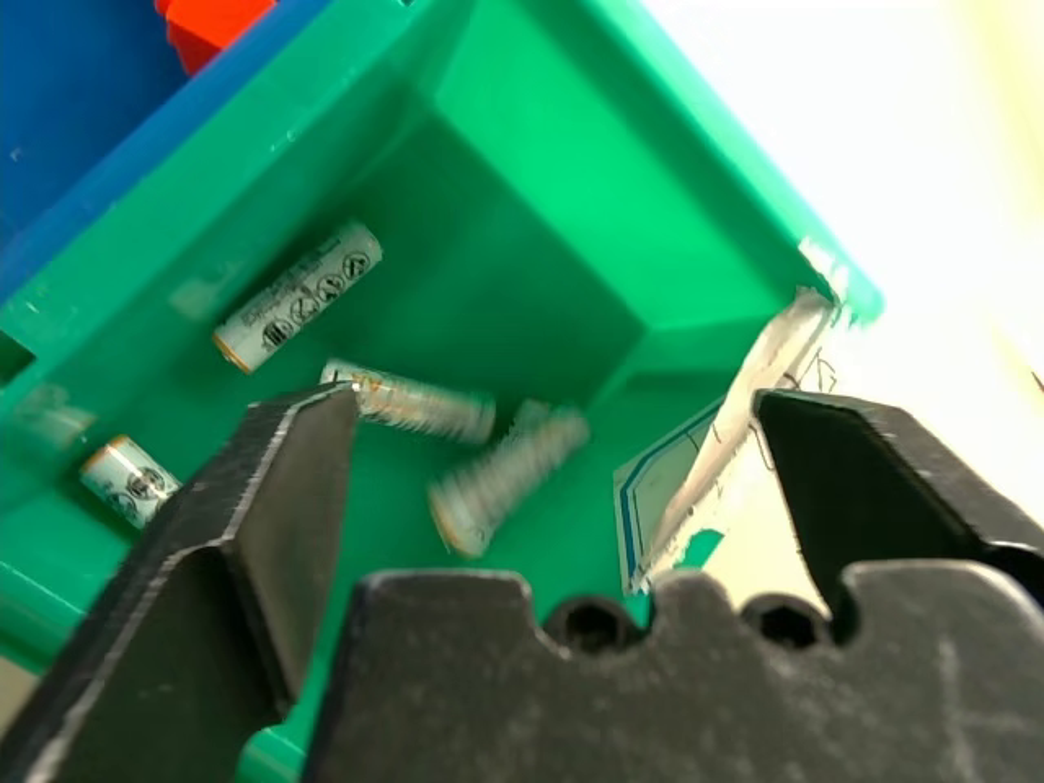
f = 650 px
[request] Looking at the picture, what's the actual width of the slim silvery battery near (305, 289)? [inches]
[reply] 0.6 inches.
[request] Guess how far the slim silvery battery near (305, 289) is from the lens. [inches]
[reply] 7.5 inches.
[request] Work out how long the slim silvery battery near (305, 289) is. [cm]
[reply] 5.6 centimeters.
